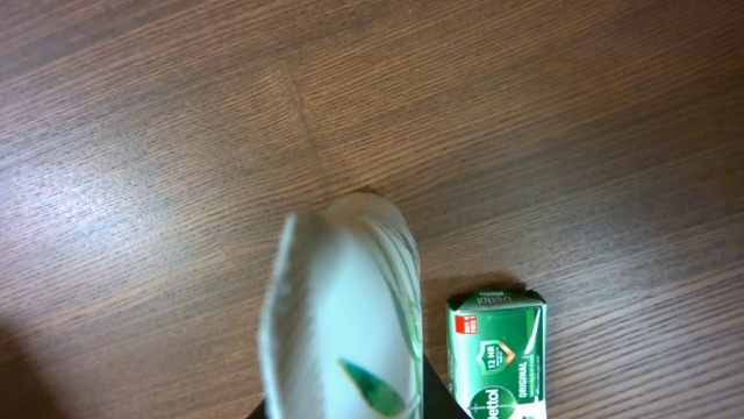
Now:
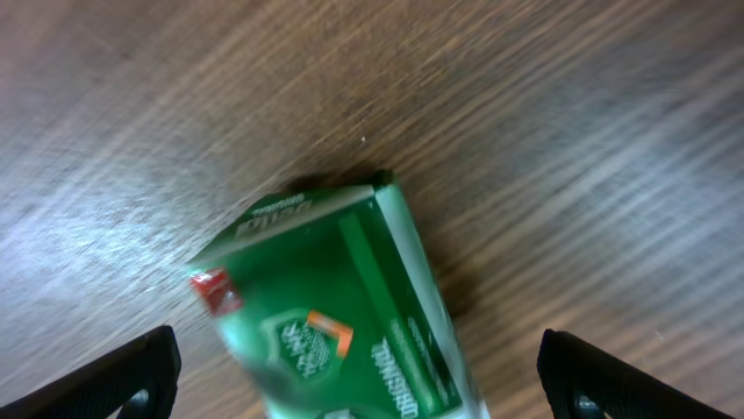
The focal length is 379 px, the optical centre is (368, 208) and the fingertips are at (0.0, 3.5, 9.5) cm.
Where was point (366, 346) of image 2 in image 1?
[517, 362]
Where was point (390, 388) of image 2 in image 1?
[519, 383]
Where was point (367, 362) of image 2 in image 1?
[515, 369]
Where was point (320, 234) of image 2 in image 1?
[519, 314]
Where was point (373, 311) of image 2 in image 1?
[525, 349]
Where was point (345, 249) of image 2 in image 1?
[525, 322]
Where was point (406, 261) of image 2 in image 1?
[543, 333]
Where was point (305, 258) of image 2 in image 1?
[510, 322]
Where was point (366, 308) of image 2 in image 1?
[523, 347]
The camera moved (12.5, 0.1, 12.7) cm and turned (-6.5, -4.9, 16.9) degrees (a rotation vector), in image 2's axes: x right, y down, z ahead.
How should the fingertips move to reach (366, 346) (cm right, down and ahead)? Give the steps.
In image 1: (517, 362)
Lens distortion: small
Corrected for the turn = (517, 362) rotated by (6.5, 4.9, -16.9) degrees = (583, 265)
Parallax in x = 583 - 366 = 217 px
Pixels from centre = 583 - 368 = 215 px
Depth = (focal length * move right - pixels from centre * move ahead) / parallax = (379 * 12.5 - 215 * 12.7) / 217 = (4737.5 - 2730.5) / 217 = 2007 / 217 = 9.2 cm
Right of the camera = (x - centre x) * depth / focal length = (366 - 368) * 9.2 / 379 = 0.0 cm
Down from the camera = (y - centre y) * depth / focal length = (346 - 208) * 9.2 / 379 = 3.3 cm
From the fingertips = (right, down, depth) - fingertips = (0.0, 3.3, 9.2) - (0.0, 3.5, 9.5) = (0.0, -0.2, -0.3) cm
Between the fingers? yes
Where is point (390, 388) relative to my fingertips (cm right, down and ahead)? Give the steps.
In image 1: (519, 383)
Lens distortion: small
Corrected for the turn = (519, 383) rotated by (6.5, 4.9, -16.9) degrees = (590, 285)
Parallax in x = 590 - 390 = 200 px
Pixels from centre = 590 - 368 = 222 px
Depth = (focal length * move right - pixels from centre * move ahead) / parallax = (379 * 12.5 - 222 * 12.7) / 200 = (4737.5 - 2819.4) / 200 = 1918.1 / 200 = 9.6 cm
Right of the camera = (x - centre x) * depth / focal length = (390 - 368) * 9.6 / 379 = 0.6 cm
Down from the camera = (y - centre y) * depth / focal length = (388 - 208) * 9.6 / 379 = 4.6 cm
From the fingertips = (right, down, depth) - fingertips = (0.6, 4.6, 9.6) - (0.0, 3.5, 9.5) = (0.6, 1.1, 0.1) cm
Between the fingers? maybe
